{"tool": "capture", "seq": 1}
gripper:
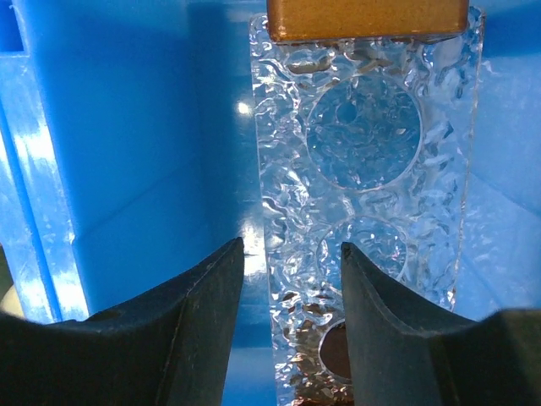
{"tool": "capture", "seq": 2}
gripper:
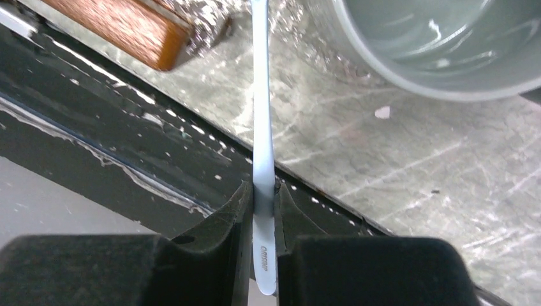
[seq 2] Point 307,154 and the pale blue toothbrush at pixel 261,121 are 8 cm apart.
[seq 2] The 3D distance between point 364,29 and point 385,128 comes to 7 cm.
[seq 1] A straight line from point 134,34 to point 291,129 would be 6 cm long.
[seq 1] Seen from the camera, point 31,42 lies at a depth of 9 cm.
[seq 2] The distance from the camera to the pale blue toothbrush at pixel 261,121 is 13 cm.
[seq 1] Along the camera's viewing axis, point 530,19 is 10 cm out.
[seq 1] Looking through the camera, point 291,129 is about 12 cm away.
